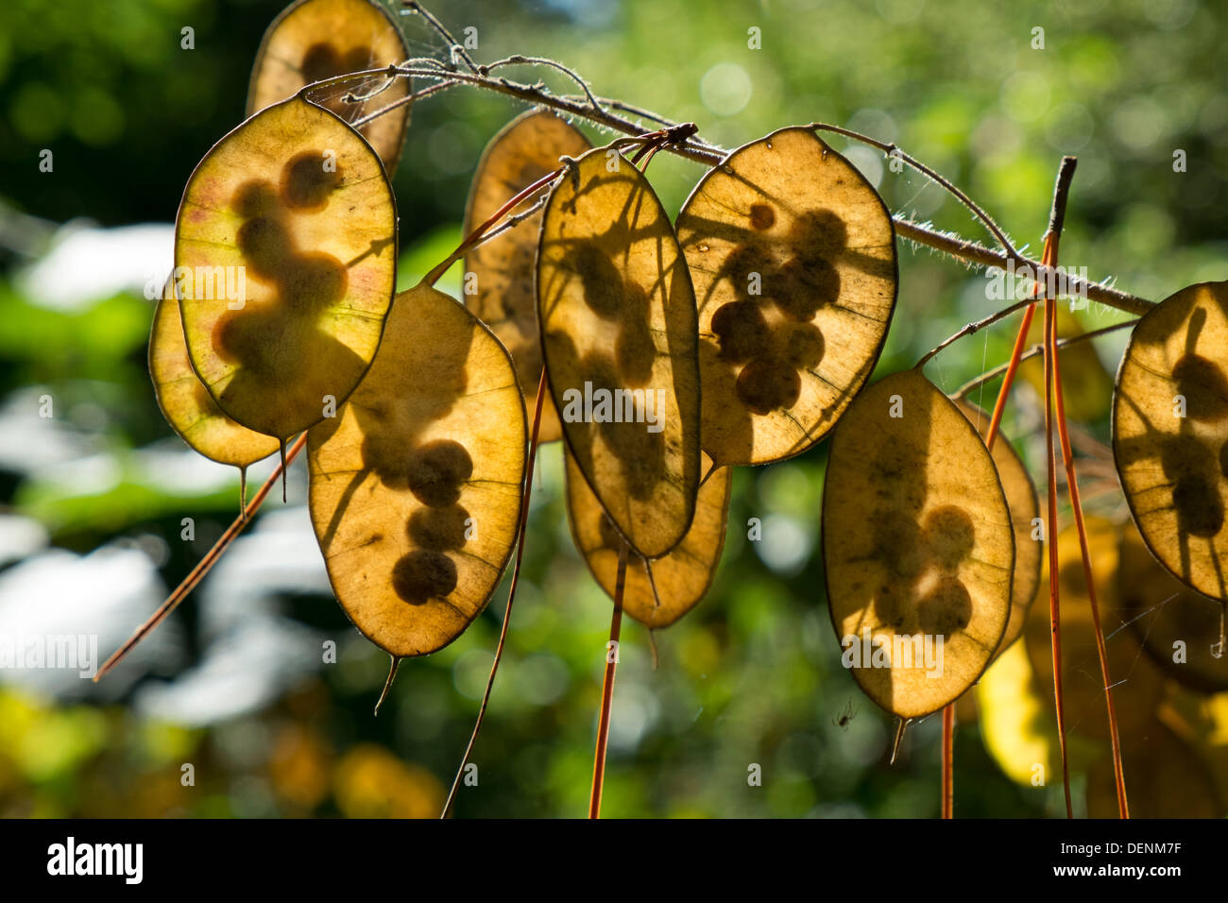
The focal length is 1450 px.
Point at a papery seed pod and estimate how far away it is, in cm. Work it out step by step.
Location: (786, 294)
Opposite edges: (772, 461), (798, 127)
Apparent span = sqrt((798 - 772)**2 + (461 - 127)**2) = 335 px
Actual span ~ 3.8 cm
Distance = focal length * actual span / apparent span = 1450 * 3.8 / 335 = 16.4 cm
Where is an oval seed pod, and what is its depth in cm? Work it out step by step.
Location: (622, 347)
Opposite edges: (592, 151), (655, 556)
Apparent span = sqrt((655 - 592)**2 + (556 - 151)**2) = 410 px
Actual span ~ 4.3 cm
Distance = focal length * actual span / apparent span = 1450 * 4.3 / 410 = 15.2 cm
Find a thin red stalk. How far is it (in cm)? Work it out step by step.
Location: (1052, 534)
Opposite edges: (1045, 298), (1067, 817)
Apparent span = sqrt((1067 - 1045)**2 + (817 - 298)**2) = 519 px
Actual span ~ 6.2 cm
Distance = focal length * actual span / apparent span = 1450 * 6.2 / 519 = 17.3 cm
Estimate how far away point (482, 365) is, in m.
0.162
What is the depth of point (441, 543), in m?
0.165
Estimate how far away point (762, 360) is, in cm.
16.5
